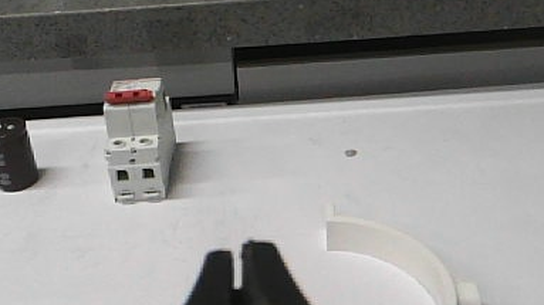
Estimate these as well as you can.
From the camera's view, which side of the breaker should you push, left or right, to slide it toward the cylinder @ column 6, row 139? Right
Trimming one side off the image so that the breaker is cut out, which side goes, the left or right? Left
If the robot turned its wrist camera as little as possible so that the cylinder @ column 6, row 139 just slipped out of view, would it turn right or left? Right
